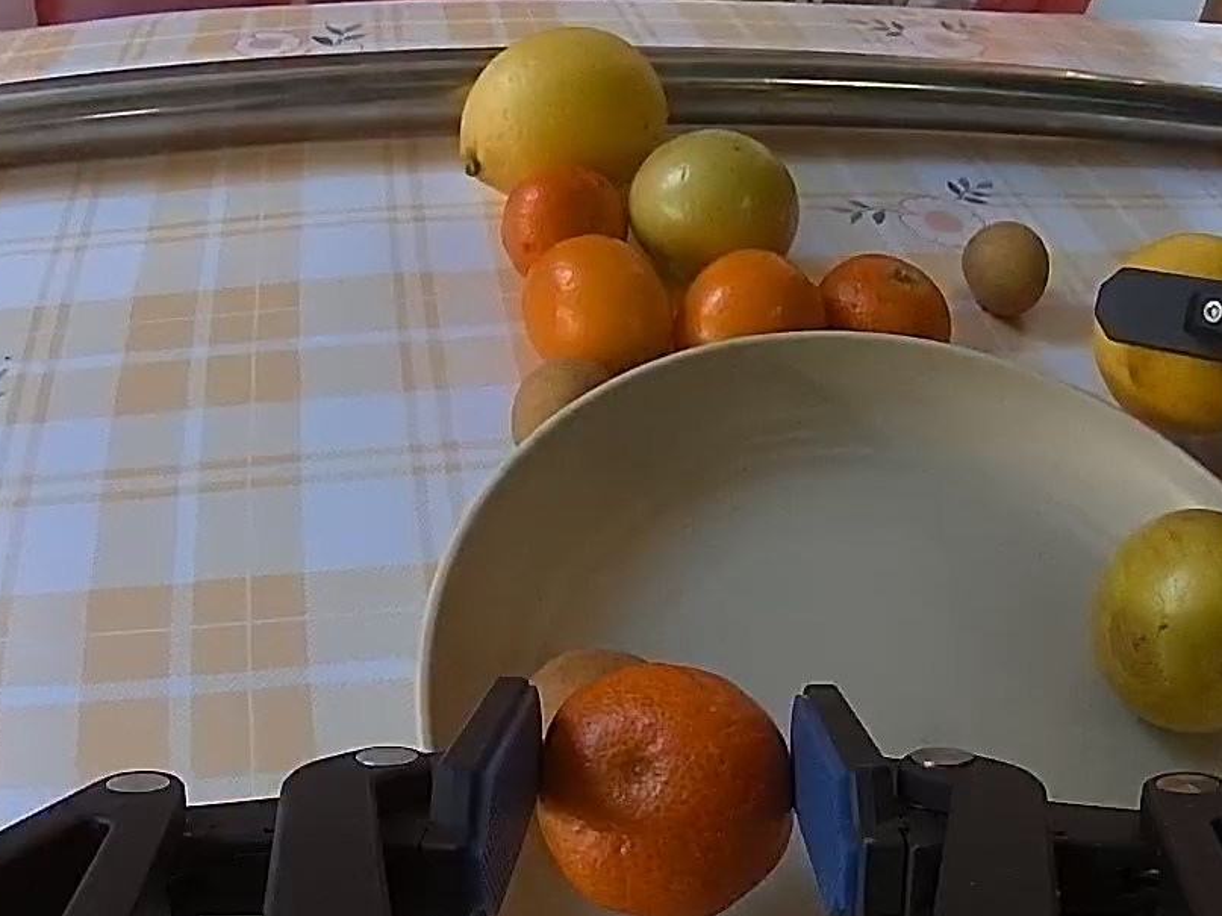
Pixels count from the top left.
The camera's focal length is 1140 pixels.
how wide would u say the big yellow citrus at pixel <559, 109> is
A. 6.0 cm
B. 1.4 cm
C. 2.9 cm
A.
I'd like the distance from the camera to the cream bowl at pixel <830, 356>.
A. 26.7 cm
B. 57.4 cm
A.
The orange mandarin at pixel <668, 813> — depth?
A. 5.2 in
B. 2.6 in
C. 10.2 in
A.
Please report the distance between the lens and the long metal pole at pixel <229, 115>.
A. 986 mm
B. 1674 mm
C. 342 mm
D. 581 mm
C.
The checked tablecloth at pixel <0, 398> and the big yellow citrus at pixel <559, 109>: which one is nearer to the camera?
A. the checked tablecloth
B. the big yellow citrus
A.
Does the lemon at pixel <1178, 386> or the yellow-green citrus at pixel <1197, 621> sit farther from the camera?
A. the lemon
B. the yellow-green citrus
A.
